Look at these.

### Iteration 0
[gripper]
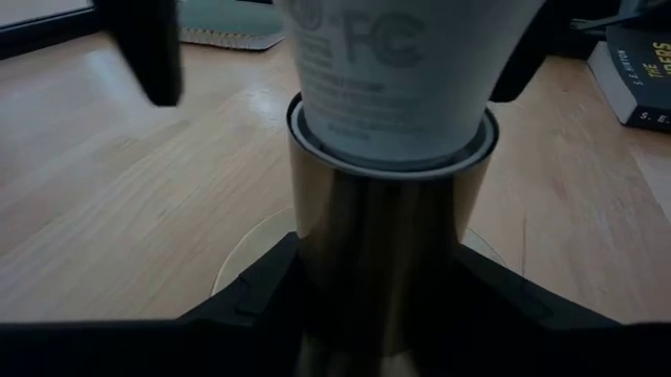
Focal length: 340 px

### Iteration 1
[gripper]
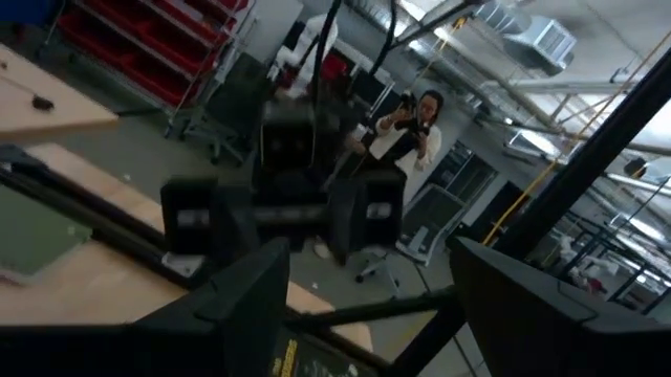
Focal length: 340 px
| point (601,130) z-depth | 48.1 cm |
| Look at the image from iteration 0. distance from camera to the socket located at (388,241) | 6.6 cm |
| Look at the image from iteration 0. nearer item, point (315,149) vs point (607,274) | Point (315,149) |
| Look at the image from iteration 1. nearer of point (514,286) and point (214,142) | Point (514,286) |
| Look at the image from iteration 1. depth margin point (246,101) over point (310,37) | 78.3 cm |
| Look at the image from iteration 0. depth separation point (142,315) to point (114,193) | 4.4 cm |
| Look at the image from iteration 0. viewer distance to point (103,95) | 23.0 cm |
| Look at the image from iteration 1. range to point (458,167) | 458.5 cm |
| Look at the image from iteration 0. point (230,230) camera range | 14.2 cm |
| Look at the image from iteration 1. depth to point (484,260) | 8.6 cm |
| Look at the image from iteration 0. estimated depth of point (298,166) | 6.8 cm |
